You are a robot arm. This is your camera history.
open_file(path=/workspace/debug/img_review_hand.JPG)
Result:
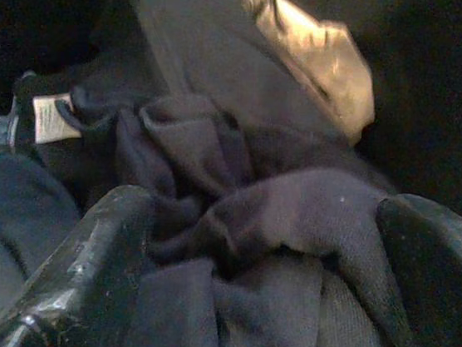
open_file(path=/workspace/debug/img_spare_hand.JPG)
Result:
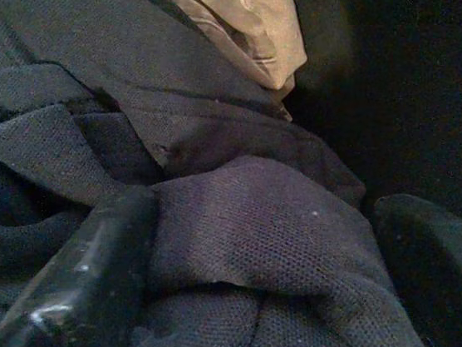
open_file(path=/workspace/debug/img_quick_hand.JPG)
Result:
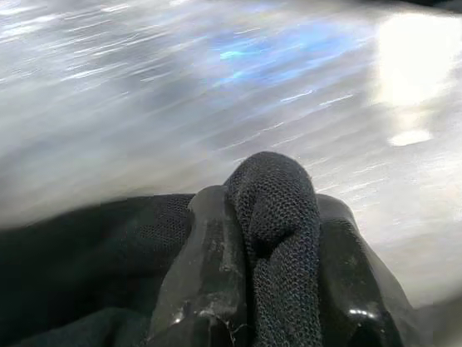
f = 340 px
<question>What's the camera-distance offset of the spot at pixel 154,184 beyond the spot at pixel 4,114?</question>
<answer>2.2 cm</answer>
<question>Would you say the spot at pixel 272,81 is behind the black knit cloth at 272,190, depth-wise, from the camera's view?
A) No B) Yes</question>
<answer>B</answer>
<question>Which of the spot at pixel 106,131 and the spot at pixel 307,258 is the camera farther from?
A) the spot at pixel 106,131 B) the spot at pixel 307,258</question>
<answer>A</answer>
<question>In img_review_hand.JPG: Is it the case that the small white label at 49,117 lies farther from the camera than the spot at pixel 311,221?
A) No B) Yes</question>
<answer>B</answer>
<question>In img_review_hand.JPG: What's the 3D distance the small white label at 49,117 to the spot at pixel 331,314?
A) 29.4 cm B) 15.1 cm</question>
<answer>B</answer>
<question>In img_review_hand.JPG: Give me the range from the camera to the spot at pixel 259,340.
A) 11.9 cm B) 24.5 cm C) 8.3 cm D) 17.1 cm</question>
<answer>C</answer>
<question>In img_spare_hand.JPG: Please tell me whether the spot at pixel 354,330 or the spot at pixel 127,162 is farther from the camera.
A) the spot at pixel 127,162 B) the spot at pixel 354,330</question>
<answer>A</answer>
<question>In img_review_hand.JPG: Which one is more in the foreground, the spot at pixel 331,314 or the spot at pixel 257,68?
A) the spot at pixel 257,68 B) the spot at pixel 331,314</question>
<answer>B</answer>
